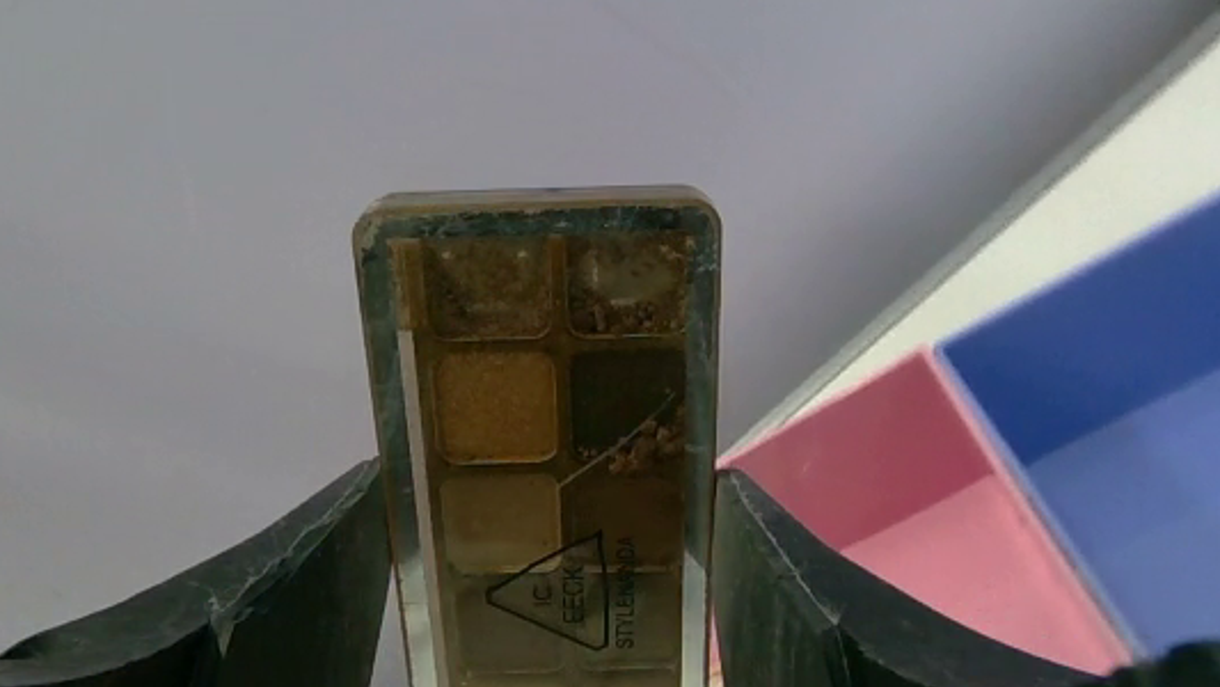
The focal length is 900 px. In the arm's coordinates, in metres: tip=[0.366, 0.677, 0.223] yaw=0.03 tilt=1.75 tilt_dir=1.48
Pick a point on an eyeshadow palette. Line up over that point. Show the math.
Eyeshadow palette: pixel (543, 324)
Going straight down, the gripper lands at: (550, 491)
Offset right in the picture: about 0.018 m
Offset up in the picture: about 0.001 m
Picture right, in the arm's axes = (cos(yaw), sin(yaw)) = (cos(0.03), sin(0.03)) = (1.000, 0.030)
Picture up, in the arm's axes = (-sin(yaw), cos(yaw)) = (-0.030, 1.000)
Move = offset right * picture right + offset up * picture up = 0.018 * (1.000, 0.030) + 0.001 * (-0.030, 1.000) = (0.018, 0.002) m
Goal = tip + move = (0.366, 0.677) + (0.018, 0.002) = (0.384, 0.679) m
Length of the move = sqrt(0.018^2 + 0.002^2) = 0.018 m
Already lined up (within 0.02 m)? 0.018 < 0.02, so yes
